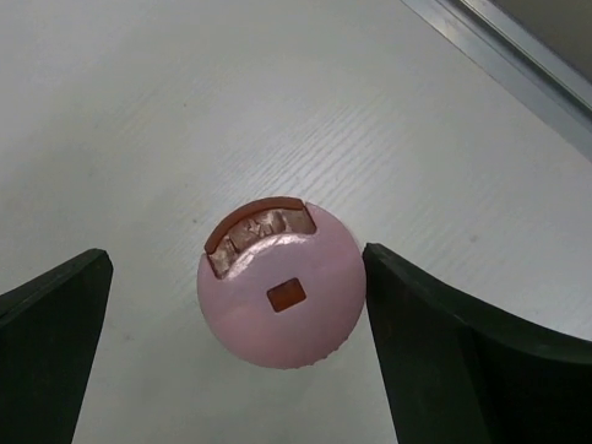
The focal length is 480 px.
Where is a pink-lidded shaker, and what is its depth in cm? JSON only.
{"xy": [282, 285], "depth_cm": 13.0}
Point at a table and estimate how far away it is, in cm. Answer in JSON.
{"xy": [42, 44], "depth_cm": 27.9}
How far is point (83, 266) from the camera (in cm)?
12.7
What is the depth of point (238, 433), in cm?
23.1
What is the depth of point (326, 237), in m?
0.131
